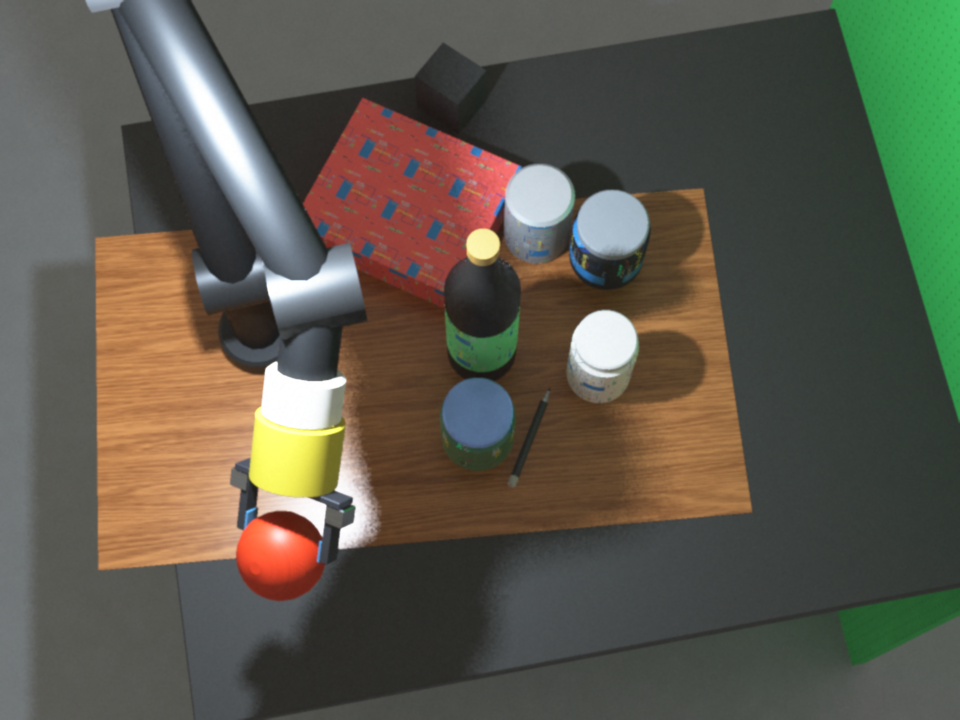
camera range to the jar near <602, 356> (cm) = 152
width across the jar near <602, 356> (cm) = 7
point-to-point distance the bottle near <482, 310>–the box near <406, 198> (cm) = 26
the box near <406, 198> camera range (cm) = 164
